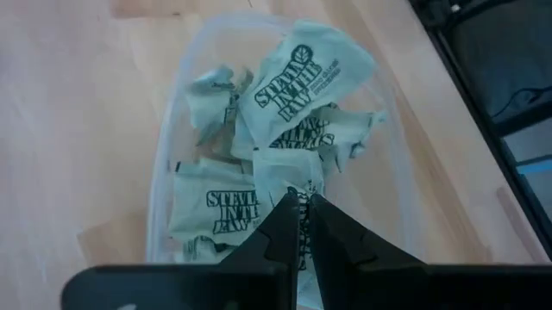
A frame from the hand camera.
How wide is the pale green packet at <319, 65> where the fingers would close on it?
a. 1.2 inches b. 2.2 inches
a
